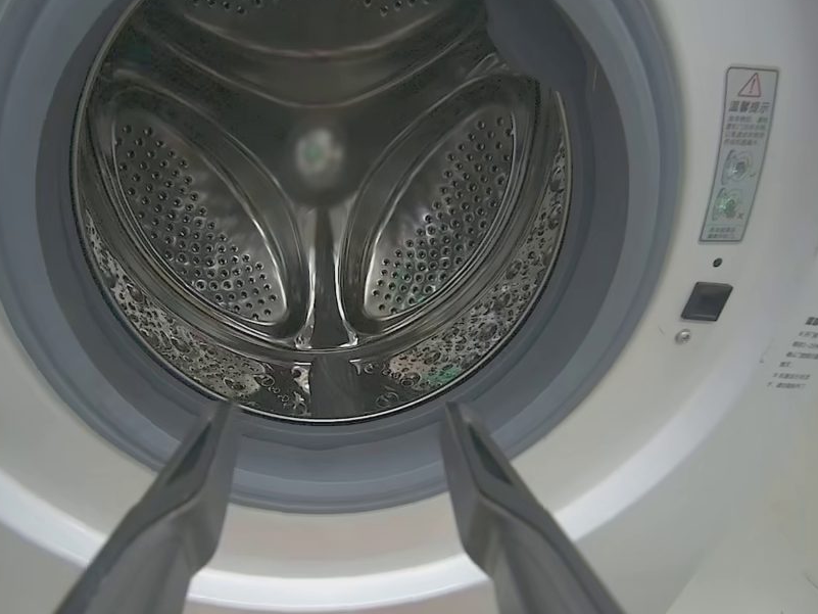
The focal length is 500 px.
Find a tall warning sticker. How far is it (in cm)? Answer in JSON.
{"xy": [749, 82], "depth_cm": 21.2}
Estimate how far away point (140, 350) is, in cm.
32.9
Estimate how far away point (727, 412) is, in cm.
29.2
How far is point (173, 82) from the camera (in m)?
0.491
